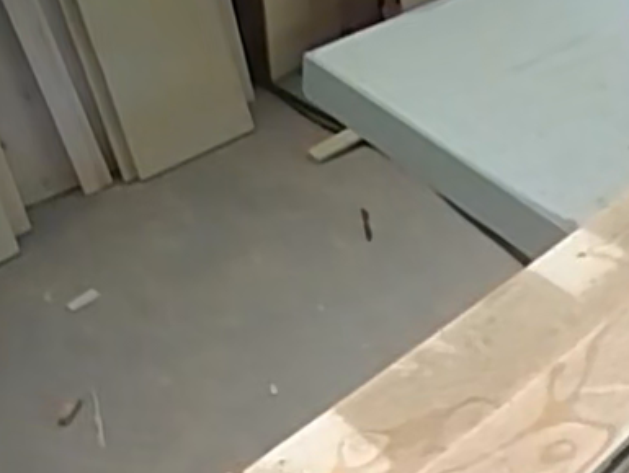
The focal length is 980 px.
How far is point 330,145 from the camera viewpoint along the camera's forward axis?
2.51m

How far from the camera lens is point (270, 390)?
6.258 feet

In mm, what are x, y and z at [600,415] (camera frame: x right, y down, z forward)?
(213, 133, 716)

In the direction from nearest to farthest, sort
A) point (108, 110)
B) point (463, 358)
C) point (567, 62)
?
point (463, 358) → point (567, 62) → point (108, 110)

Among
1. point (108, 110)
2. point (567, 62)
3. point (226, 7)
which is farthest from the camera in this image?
point (226, 7)

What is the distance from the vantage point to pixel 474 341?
805 millimetres

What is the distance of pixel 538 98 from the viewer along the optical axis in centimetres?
140.3

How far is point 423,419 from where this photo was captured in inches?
28.93

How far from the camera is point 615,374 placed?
2.492ft

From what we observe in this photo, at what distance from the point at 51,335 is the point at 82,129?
0.41 metres

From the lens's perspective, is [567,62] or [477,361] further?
[567,62]

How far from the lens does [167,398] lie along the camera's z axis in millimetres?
1881

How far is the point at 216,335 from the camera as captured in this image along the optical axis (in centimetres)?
199.5

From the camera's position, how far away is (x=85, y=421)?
1814mm

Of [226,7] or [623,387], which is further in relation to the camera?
[226,7]

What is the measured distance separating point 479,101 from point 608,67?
7.65 inches

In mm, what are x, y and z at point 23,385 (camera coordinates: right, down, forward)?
(-543, 280, 1852)

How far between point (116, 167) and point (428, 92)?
39.40 inches

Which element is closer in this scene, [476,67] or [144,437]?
[476,67]

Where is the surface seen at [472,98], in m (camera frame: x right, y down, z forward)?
(0.229, -0.199, 1.418)

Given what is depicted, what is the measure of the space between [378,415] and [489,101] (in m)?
0.78

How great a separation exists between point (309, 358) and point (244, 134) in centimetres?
76.0

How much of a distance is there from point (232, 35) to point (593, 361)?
1.70 m
